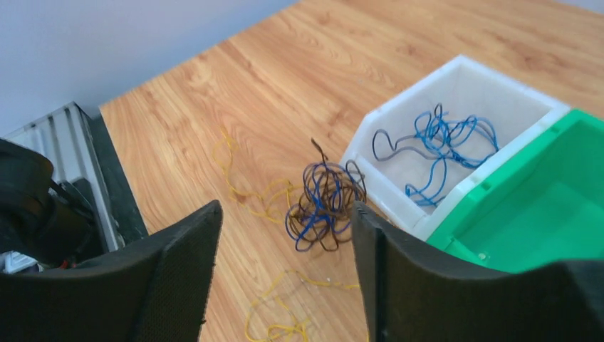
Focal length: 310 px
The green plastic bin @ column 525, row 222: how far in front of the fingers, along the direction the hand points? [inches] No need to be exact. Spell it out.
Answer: Three inches
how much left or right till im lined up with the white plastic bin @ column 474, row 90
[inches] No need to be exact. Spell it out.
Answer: Right eight inches
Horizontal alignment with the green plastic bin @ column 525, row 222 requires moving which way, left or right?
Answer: Right
